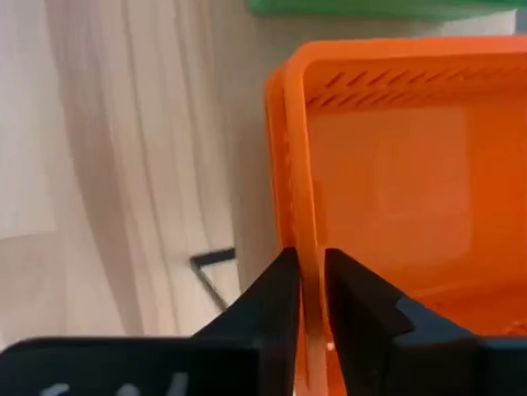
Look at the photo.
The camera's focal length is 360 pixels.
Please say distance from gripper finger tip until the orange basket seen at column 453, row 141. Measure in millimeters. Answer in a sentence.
It's 119 mm.
